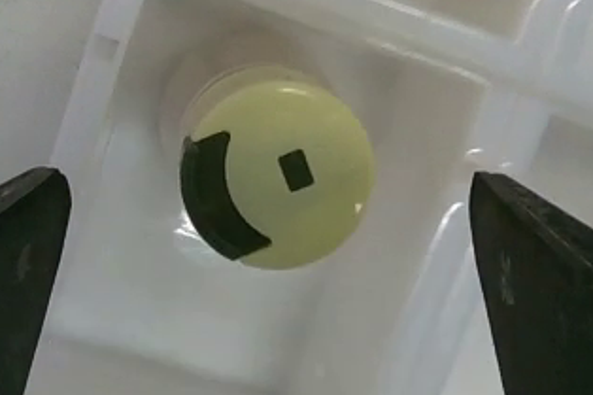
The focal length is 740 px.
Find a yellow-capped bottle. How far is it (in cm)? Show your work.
Location: (272, 191)
Endpoints: (178, 179), (359, 119)
Size in pixels = sqrt((359 - 178)^2 + (179 - 119)^2) = 191 px
Real size: about 4.6 cm
Depth = focal length * real size / size in pixels = 740 * 4.6 / 191 = 17.8 cm
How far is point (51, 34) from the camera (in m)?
0.271
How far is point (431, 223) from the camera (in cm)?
22.3
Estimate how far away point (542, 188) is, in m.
0.304
